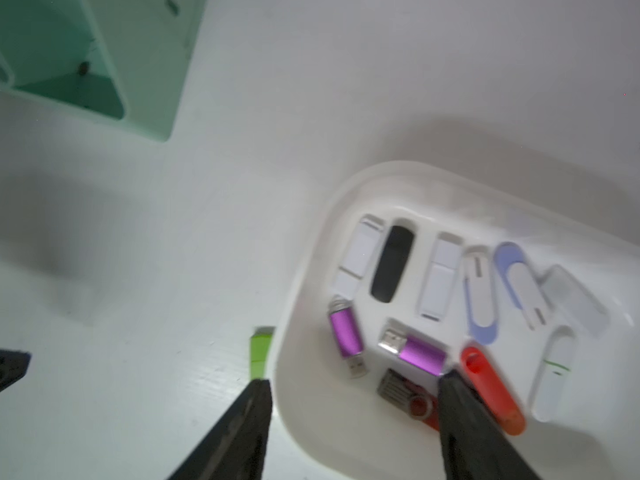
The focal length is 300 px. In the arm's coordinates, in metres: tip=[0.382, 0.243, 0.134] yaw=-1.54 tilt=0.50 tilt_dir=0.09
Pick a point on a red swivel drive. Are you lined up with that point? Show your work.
Red swivel drive: at (408, 400)
Spot straight below the gripper: (352, 309)
Offset right in the image ≈ 0.040 m
Offset up in the image ≈ -0.058 m
Image right, in the arm's axes = (cos(yaw), sin(yaw)) = (cos(-1.54), sin(-1.54)) = (0.031, -1.000)
Image up, in the arm's axes = (-sin(yaw), cos(yaw)) = (1.000, 0.031)
Move = offset right × image right + offset up × image up = 0.040 × (0.031, -1.000) + (-0.058) × (1.000, 0.031) = (-0.057, -0.042) m
Goal = tip + move = (0.382, 0.243) + (-0.057, -0.042) = (0.325, 0.201) m
Length of the move = √((-0.057)² + (-0.042)²) = 0.071 m
Lined up (within 0.02 m)? 0.071 ≥ 0.02, so no
